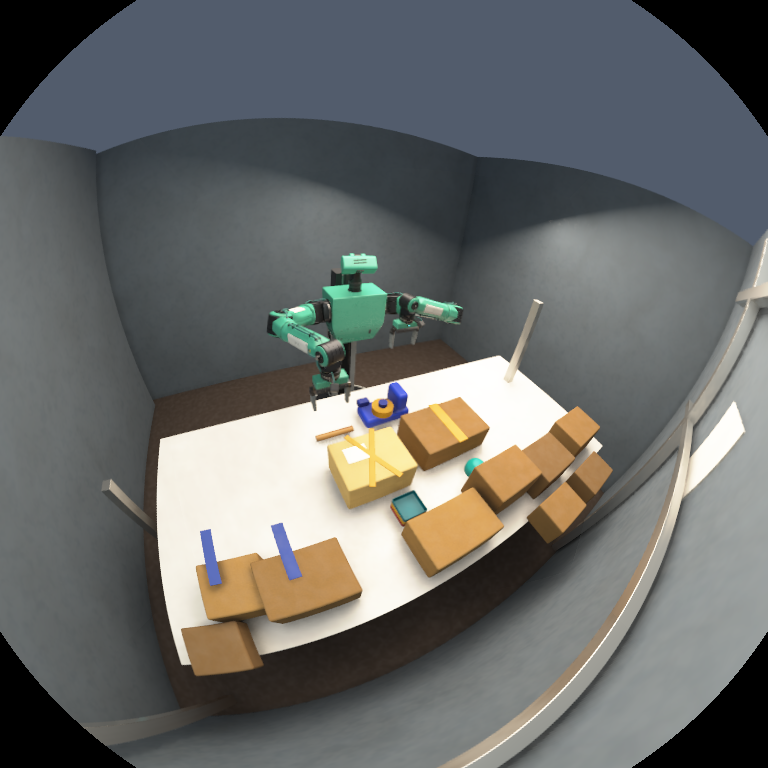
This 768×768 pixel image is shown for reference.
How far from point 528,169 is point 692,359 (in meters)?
2.154

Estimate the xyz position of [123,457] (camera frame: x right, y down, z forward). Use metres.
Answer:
(-1.860, 0.525, 1.287)

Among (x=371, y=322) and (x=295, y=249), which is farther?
(x=295, y=249)

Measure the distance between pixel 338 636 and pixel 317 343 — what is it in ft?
4.973

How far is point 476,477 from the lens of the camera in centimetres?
95.5

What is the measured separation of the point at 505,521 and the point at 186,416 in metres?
2.627

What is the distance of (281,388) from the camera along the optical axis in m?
2.578

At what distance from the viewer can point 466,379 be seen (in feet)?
5.599

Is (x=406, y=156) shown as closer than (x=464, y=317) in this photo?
Yes

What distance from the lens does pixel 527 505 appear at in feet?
3.338

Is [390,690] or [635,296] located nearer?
[390,690]

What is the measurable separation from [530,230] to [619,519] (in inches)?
95.40

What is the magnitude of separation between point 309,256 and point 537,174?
7.484 ft

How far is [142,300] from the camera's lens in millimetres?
1640

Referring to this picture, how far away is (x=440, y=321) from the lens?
11.529 ft

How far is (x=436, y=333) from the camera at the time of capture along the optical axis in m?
3.616

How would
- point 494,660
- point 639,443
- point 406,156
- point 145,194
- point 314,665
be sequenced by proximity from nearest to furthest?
1. point 494,660
2. point 314,665
3. point 145,194
4. point 639,443
5. point 406,156

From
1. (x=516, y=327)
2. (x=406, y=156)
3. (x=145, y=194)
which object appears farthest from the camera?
(x=516, y=327)

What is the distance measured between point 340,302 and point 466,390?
89.3 cm

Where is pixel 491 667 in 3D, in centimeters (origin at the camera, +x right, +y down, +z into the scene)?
(31.2, 82.2, 44.6)

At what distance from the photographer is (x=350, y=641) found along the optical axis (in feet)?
3.353

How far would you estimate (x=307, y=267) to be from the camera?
2292mm

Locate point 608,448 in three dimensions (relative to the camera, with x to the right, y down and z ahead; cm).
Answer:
(198.6, 57.1, 182.1)
